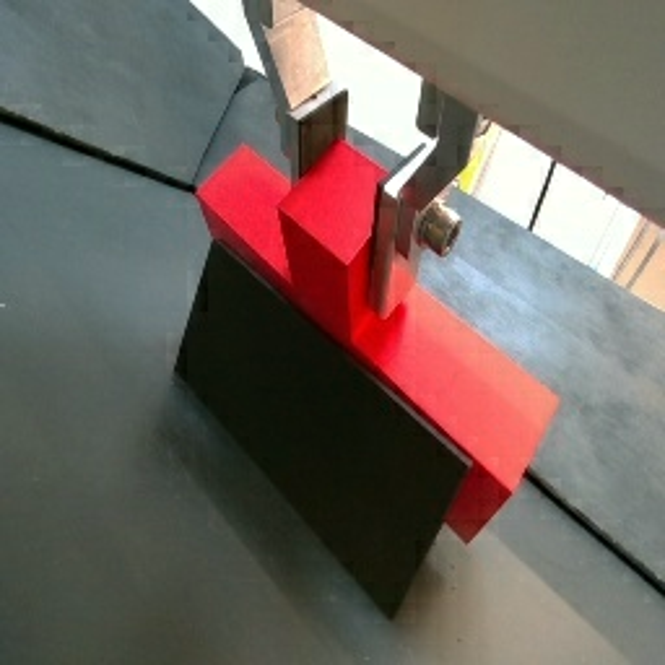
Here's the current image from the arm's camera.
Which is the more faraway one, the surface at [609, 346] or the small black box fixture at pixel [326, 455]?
The surface at [609, 346].
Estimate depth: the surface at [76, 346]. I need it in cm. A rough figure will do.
16 cm.
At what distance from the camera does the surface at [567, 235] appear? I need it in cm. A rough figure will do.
49 cm.
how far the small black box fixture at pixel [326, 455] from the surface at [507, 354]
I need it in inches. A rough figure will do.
11 in.
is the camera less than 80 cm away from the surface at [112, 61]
Yep.
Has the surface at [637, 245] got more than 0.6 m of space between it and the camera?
Nope.
